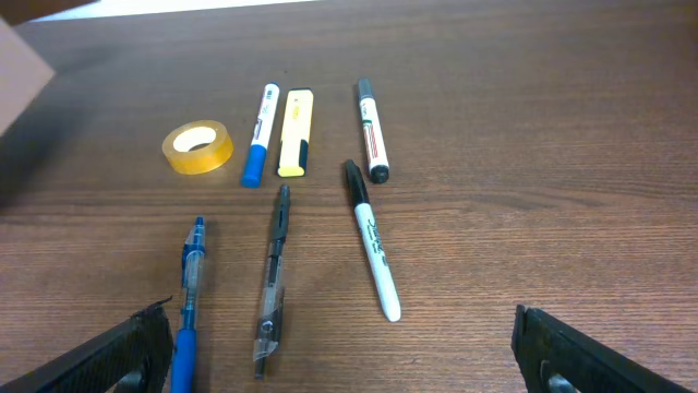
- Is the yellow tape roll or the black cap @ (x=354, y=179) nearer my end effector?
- Pretty sure it's the black cap.
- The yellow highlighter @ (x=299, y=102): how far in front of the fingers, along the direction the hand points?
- 11.0 inches or so.
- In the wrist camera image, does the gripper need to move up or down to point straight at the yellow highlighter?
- Up, in the image.
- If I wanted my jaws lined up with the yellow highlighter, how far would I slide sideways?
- My estimate is 1.9 inches left.
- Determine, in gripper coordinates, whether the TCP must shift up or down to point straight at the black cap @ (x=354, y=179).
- Move down.
